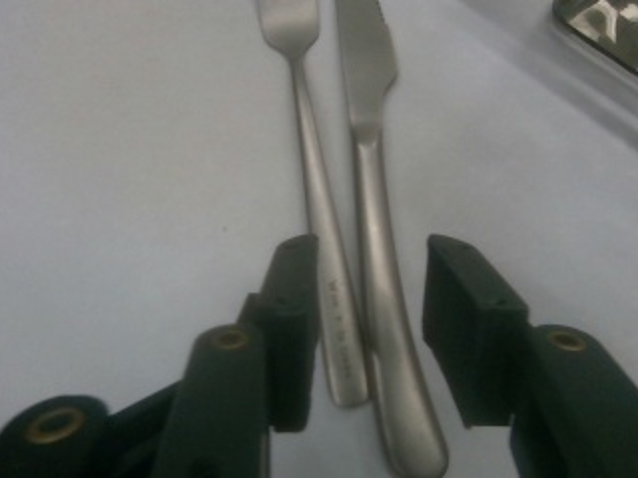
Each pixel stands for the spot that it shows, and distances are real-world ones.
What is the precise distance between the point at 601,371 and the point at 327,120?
12.6cm

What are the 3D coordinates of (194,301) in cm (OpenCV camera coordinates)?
(-4.0, 2.0, 14.3)

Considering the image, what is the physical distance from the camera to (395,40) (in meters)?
0.17

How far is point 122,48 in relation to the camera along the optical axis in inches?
6.86

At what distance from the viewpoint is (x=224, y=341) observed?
0.231 ft

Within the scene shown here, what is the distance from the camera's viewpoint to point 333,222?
0.15 meters

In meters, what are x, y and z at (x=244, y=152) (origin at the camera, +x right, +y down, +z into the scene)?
(-0.027, -0.032, 0.159)

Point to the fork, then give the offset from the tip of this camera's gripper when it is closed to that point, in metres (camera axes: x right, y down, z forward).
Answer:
(310,180), offset (-0.015, -0.028, 0.042)

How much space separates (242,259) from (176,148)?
0.163 ft

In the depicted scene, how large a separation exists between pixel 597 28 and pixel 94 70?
0.634 ft

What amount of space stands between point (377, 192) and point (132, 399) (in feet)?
0.34

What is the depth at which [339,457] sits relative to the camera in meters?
0.13

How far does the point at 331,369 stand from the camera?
5.31 inches

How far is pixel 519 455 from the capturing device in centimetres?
6.7

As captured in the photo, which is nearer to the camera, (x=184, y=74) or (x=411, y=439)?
(x=411, y=439)

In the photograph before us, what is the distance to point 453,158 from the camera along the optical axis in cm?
15.6

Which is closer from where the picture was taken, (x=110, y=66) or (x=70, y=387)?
(x=70, y=387)
